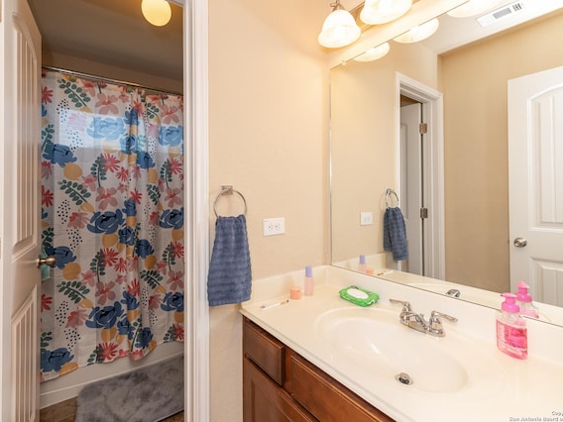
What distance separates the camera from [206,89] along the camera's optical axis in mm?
1079

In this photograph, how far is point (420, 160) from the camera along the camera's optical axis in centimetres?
119

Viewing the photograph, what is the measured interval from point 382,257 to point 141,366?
197 centimetres

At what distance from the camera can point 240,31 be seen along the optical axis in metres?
1.17

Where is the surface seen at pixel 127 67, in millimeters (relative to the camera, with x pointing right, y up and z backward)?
(-1359, 1260, -2295)

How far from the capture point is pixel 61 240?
1738mm

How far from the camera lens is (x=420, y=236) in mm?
1199

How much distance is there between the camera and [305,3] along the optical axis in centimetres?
139

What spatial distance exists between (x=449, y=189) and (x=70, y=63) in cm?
280

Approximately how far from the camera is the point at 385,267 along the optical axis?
1.30 metres

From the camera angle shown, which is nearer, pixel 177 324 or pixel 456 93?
pixel 456 93

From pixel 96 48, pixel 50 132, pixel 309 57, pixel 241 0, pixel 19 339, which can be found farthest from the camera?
pixel 96 48

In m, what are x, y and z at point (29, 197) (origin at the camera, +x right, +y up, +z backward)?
(-1.04, 0.05, -1.06)

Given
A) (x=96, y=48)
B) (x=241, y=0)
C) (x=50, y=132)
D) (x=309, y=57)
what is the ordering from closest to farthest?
(x=241, y=0)
(x=309, y=57)
(x=50, y=132)
(x=96, y=48)

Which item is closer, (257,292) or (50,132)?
(257,292)

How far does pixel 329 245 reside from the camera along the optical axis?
4.87ft

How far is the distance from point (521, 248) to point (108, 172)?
2310 mm

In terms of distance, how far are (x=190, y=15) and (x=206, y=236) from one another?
90 centimetres

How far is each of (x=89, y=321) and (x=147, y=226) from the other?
75 cm

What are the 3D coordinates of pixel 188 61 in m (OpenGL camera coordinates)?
(-0.38, 0.61, -1.08)

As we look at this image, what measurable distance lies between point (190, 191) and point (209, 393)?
0.86m

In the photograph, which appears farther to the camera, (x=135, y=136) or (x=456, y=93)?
(x=135, y=136)

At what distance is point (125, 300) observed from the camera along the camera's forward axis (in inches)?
75.5
